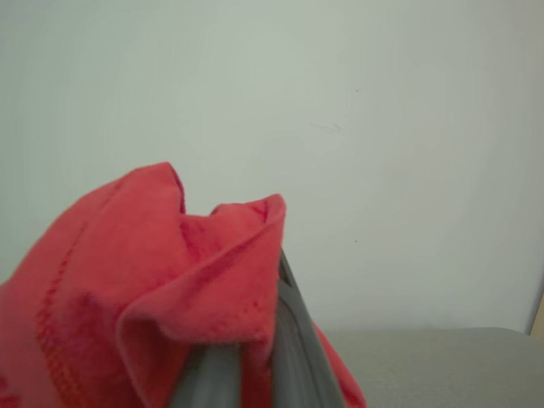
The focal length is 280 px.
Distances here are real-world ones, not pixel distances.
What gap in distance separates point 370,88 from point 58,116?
713mm

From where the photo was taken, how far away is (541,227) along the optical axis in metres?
0.864

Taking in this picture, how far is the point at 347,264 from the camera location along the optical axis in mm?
756

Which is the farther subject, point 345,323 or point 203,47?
point 345,323

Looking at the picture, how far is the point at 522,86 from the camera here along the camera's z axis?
0.793m

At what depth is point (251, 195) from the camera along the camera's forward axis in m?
0.688

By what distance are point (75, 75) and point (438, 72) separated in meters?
0.853

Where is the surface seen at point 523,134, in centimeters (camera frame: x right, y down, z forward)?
(71.6, -20.0, 80.2)

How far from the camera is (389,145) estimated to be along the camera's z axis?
73.9 cm

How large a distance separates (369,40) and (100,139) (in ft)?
2.175

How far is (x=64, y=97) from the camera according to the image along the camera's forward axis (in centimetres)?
57.6

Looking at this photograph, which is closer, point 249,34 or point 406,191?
point 249,34

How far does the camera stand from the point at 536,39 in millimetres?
785

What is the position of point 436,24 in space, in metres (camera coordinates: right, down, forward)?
(0.407, -0.447, 0.718)

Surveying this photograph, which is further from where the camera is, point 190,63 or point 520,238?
point 520,238

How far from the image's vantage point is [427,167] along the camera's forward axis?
0.765 metres

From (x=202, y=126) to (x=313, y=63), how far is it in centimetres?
30.0

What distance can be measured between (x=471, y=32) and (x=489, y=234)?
554 millimetres

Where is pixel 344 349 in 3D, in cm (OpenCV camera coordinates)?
(14.6, 29.5, 54.6)

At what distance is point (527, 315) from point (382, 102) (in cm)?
87.0

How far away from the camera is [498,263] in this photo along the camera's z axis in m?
0.845
